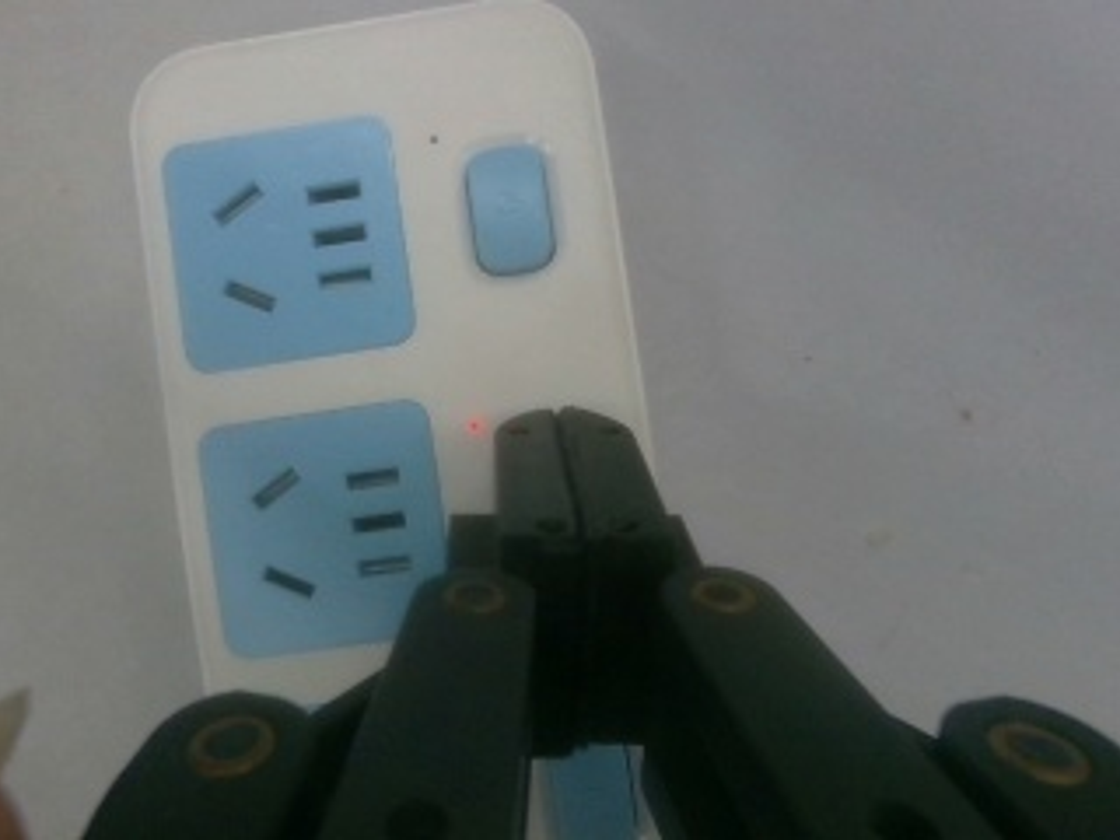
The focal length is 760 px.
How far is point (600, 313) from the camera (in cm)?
10.8
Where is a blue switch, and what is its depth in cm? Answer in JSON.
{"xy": [509, 166], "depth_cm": 10.8}
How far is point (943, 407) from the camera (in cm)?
13.5
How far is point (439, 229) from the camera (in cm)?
10.9
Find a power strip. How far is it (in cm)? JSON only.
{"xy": [383, 260], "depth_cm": 10.9}
